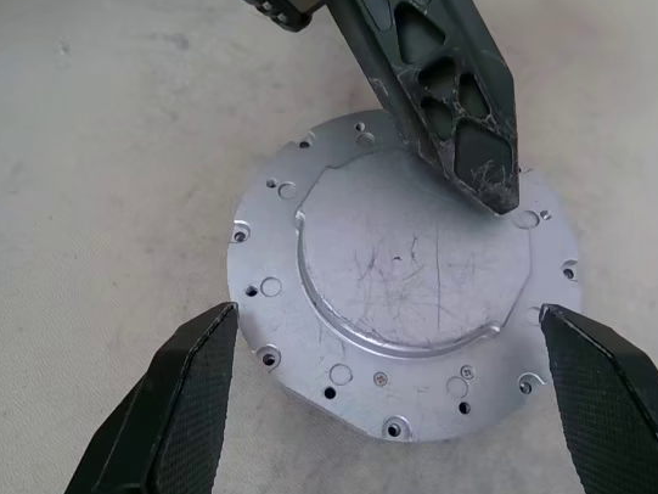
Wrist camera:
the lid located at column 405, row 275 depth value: 0.118m.
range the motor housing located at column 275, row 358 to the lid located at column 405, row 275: 0.038m.
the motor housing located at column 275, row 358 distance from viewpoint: 0.103m.
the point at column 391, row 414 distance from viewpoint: 0.103m.
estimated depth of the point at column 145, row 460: 0.063m.
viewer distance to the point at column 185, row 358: 0.078m.
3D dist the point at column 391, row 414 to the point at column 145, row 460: 0.055m.
